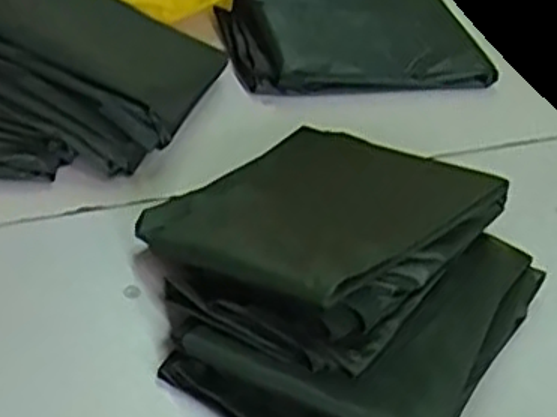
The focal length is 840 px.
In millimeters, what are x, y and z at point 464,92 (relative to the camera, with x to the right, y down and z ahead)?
(226, -142, 1053)

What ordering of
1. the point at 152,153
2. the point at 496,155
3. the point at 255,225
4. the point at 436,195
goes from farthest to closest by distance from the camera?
the point at 496,155 → the point at 152,153 → the point at 436,195 → the point at 255,225

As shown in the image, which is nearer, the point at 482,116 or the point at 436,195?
the point at 436,195

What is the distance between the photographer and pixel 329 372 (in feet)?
1.97

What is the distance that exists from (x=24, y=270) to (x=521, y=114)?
0.62 m

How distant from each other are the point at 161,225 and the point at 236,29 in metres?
0.42

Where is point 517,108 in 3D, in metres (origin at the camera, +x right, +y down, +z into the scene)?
(0.287, -0.120, 1.043)

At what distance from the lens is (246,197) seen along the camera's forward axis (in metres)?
0.74

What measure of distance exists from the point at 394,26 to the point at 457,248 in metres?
0.44

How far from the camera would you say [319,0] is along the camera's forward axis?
3.540 feet

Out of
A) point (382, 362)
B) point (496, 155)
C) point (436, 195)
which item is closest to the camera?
point (382, 362)

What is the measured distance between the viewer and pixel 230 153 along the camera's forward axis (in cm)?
91.9

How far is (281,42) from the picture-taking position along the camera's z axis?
3.325 feet

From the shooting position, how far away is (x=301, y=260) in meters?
0.64

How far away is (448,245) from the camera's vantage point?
719mm

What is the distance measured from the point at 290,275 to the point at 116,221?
0.22 m

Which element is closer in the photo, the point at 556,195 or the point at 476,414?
the point at 476,414

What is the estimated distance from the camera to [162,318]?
0.69 metres

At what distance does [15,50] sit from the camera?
2.699 ft

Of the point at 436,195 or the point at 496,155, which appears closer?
the point at 436,195

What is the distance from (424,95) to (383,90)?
0.172 feet

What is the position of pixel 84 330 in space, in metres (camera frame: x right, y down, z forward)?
(-0.153, 0.097, 0.656)
